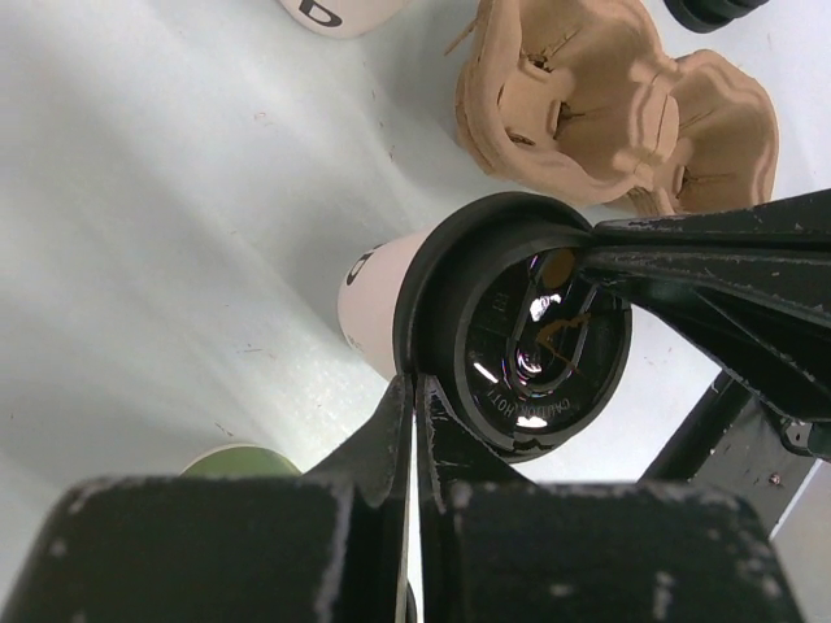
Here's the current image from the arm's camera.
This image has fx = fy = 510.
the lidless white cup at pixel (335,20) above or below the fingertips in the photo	above
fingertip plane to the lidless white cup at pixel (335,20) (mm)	152
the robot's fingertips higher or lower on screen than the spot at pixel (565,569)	higher
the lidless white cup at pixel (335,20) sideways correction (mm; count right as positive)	-34
